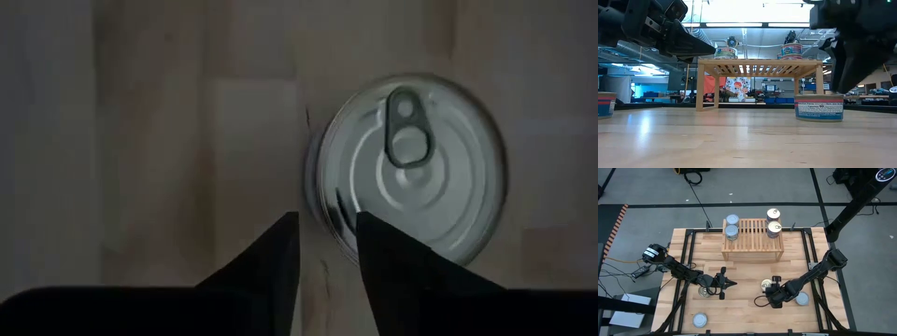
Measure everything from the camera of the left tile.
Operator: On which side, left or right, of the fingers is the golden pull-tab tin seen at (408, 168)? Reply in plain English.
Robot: From the hand's current position, the golden pull-tab tin seen at (408, 168) is to the right.
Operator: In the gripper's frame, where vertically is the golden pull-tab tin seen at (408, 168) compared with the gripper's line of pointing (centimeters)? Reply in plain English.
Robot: In the wrist view, the vertical jog that puts the tool tip in line with the golden pull-tab tin seen at (408, 168) is 1.3 centimeters up.
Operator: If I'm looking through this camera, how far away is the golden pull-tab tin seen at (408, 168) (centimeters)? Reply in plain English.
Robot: The depth of the golden pull-tab tin seen at (408, 168) is 12.1 centimeters.
